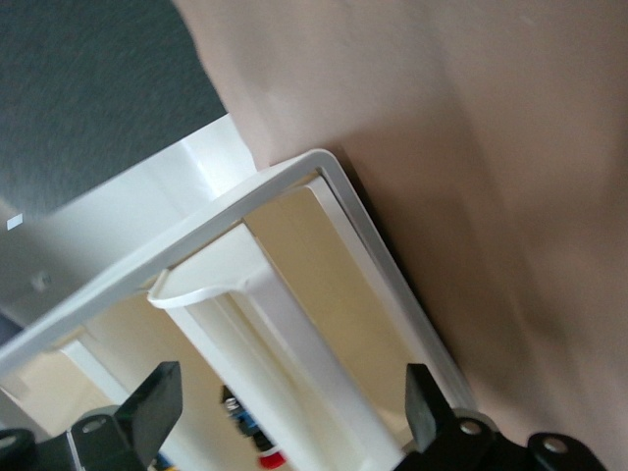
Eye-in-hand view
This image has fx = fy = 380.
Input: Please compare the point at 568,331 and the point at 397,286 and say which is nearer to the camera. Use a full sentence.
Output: Weighing the point at 568,331 against the point at 397,286 for camera distance, the nearer is the point at 568,331.
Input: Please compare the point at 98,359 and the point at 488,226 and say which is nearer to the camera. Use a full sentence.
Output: Weighing the point at 98,359 against the point at 488,226 for camera distance, the nearer is the point at 488,226.
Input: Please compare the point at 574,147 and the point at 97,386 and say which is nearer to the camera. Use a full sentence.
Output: Weighing the point at 574,147 against the point at 97,386 for camera distance, the nearer is the point at 574,147.
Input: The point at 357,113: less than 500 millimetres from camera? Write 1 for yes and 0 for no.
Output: 1
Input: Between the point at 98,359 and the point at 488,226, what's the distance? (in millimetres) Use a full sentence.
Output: Going straight from the point at 98,359 to the point at 488,226 covers 260 millimetres.
